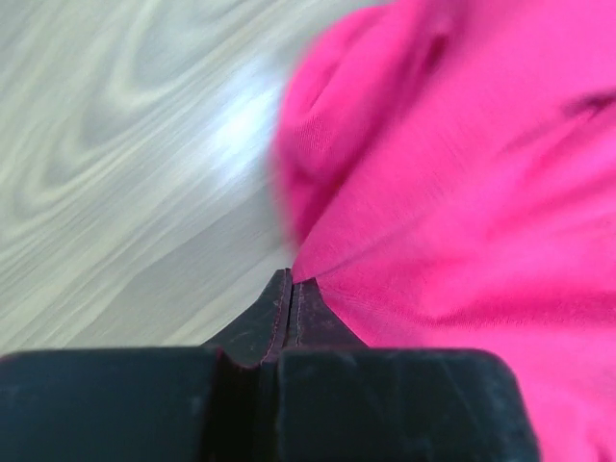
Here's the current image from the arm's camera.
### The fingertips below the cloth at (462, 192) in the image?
yes

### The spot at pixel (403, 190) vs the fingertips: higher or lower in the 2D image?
higher

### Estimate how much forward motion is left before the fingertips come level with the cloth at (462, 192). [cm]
2.3

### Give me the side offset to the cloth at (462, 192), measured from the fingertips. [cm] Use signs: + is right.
6.5

